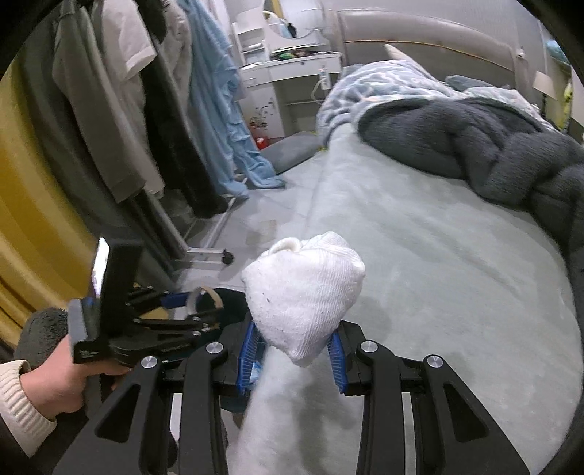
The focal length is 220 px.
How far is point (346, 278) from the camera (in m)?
0.097
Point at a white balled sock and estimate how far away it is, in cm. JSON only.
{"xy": [301, 286], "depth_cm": 9.4}
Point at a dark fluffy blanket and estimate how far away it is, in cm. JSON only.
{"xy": [463, 132], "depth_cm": 23.8}
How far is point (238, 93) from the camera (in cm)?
92.3
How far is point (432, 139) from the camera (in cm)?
28.2
